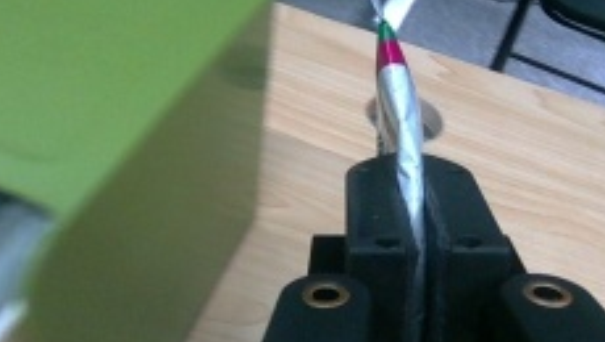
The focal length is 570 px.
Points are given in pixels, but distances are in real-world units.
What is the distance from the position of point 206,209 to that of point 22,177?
0.088m

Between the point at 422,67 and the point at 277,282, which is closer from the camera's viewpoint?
the point at 277,282

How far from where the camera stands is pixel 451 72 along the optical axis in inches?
16.20

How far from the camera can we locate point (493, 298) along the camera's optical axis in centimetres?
7.3

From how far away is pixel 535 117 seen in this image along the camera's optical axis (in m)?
0.384

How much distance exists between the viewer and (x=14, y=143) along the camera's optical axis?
0.445 ft

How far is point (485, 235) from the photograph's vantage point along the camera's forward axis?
0.078m

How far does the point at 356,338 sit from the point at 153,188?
0.348 feet

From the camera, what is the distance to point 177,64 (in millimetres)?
164

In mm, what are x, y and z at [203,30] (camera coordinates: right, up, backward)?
(-30, 43, -180)

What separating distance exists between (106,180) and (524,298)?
0.097 m

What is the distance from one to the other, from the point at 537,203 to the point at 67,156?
10.69 inches

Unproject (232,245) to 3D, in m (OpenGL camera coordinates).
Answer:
(-0.032, -0.035, -0.268)

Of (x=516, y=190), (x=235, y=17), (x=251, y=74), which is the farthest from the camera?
(x=516, y=190)

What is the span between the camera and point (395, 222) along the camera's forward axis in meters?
0.085

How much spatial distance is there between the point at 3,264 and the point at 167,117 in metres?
0.051

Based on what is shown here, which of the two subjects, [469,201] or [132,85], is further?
[132,85]

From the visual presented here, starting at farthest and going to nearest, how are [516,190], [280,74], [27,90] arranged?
[280,74], [516,190], [27,90]

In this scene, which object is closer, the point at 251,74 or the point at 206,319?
the point at 251,74

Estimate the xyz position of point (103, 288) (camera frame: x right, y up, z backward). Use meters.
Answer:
(-0.050, -0.030, -0.150)

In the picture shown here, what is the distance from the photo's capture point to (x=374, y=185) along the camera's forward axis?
0.315ft

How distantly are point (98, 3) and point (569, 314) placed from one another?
0.169m

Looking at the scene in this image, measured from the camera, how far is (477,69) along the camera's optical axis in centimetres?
41.8
